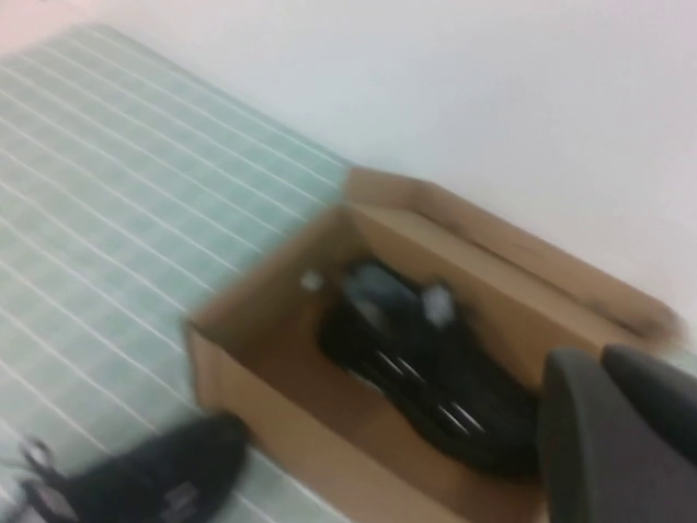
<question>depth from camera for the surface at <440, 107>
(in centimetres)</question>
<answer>71 cm</answer>
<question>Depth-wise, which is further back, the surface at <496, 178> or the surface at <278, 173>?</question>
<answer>the surface at <278, 173></answer>
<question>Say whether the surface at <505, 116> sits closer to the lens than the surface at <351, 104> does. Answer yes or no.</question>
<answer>yes</answer>
